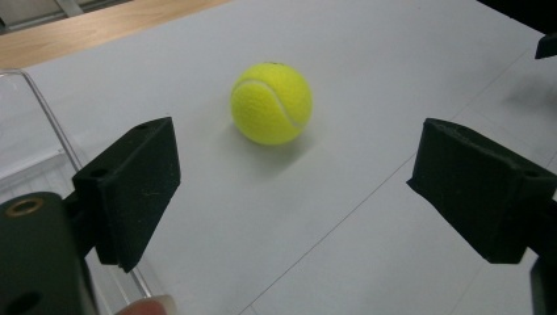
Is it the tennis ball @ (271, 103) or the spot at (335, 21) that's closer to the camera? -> That's the tennis ball @ (271, 103).
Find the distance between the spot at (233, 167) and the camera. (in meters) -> Approximately 0.232 m.
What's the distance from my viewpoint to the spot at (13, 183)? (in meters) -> It's 0.207 m away.
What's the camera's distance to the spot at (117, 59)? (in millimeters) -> Its depth is about 290 mm.
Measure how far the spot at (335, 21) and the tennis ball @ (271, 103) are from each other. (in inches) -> Around 9.3 in.
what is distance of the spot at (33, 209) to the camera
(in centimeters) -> Somewhere near 6.2 cm.
